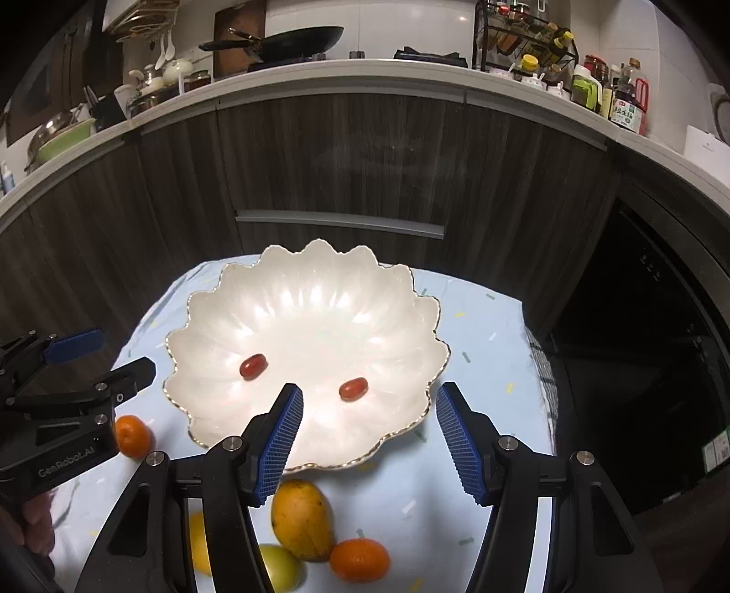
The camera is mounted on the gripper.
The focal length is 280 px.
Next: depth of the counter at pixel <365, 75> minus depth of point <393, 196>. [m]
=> -0.209
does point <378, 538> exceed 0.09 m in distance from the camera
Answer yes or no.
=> Yes
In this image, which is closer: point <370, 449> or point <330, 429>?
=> point <370, 449>
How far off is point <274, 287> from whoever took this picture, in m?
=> 0.348
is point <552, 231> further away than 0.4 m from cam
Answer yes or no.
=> Yes
